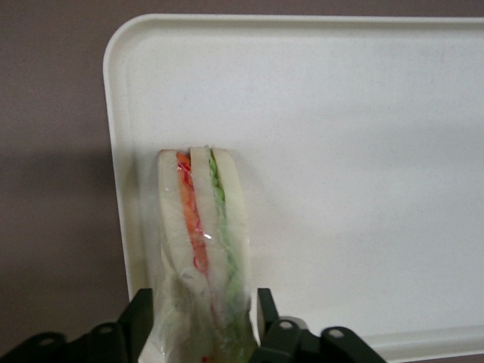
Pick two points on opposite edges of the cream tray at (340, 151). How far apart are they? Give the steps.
Actual size ≈ 22.5 cm
Opposite edges: (293, 17), (293, 315)
Size in pixels = 315 − 17 = 298 px
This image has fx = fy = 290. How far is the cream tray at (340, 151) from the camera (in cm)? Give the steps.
Distance from the camera = focal length × actual size ÷ size in pixels = 290 × 22.5 ÷ 298 = 21.9 cm
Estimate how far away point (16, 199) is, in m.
0.201
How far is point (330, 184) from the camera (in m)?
0.224
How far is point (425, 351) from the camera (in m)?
0.261
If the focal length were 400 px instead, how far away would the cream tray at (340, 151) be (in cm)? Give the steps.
Distance from the camera = focal length × actual size ÷ size in pixels = 400 × 22.5 ÷ 298 = 30.2 cm
